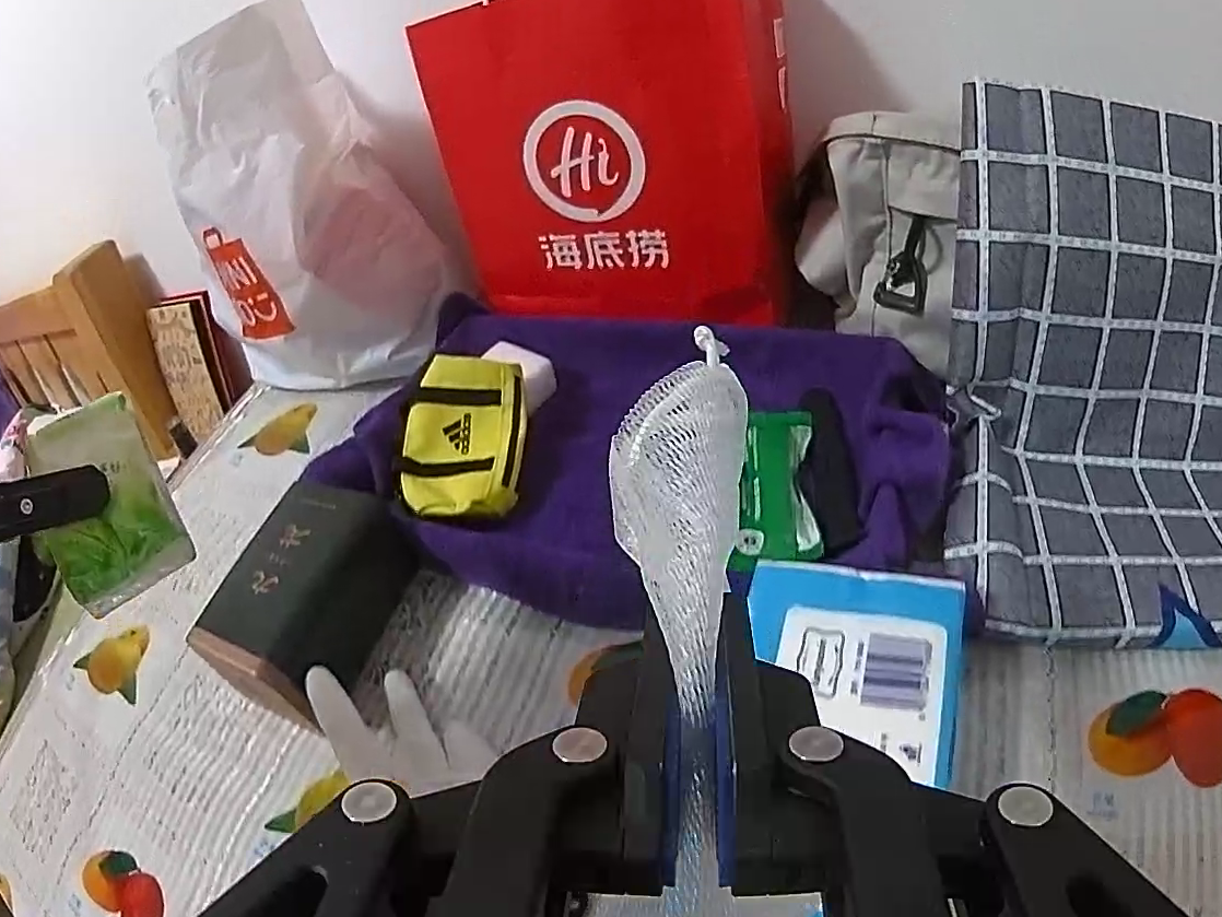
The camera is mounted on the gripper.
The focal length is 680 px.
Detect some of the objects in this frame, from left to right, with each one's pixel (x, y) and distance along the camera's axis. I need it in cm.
1. white glove: [423, 761], 27.8 cm
2. yellow adidas pouch: [467, 426], 40.0 cm
3. purple cloth: [557, 553], 32.3 cm
4. beige backpack: [877, 236], 41.3 cm

